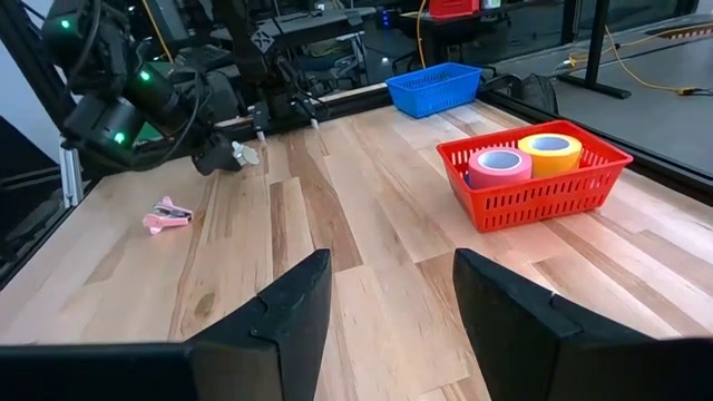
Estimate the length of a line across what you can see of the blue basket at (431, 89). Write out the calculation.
True span ≈ 16.4 cm
Opposite edges: (393, 101), (479, 77)
Apparent span = √((479 − 393)² + (101 − 77)²) = 89 px
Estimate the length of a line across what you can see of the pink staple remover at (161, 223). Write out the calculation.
True span ≈ 4.8 cm
Opposite edges: (152, 234), (178, 207)
Apparent span = √((178 − 152)² + (234 − 207)²) = 37 px
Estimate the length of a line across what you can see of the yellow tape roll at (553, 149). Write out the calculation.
True span ≈ 4.8 cm
Opposite edges: (532, 157), (581, 146)
Apparent span = √((581 − 532)² + (157 − 146)²) = 50 px
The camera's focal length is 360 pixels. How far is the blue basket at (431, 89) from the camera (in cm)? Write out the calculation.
Distance = focal length × true span / apparent span = 360 × 16.4 / 89 = 66.3 cm
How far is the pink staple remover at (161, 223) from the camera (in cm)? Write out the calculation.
Distance = focal length × true span / apparent span = 360 × 4.8 / 37 = 46.7 cm
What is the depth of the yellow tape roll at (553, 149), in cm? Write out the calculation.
Distance = focal length × true span / apparent span = 360 × 4.8 / 50 = 34.6 cm
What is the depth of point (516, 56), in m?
4.29
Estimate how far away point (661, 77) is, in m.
2.93
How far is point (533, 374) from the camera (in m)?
0.07
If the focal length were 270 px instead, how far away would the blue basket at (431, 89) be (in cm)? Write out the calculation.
Distance = focal length × true span / apparent span = 270 × 16.4 / 89 = 49.8 cm
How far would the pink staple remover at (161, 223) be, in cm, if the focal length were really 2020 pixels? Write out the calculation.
Distance = focal length × true span / apparent span = 2020 × 4.8 / 37 = 262.1 cm
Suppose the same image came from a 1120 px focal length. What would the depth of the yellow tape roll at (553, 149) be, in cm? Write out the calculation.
Distance = focal length × true span / apparent span = 1120 × 4.8 / 50 = 107.5 cm
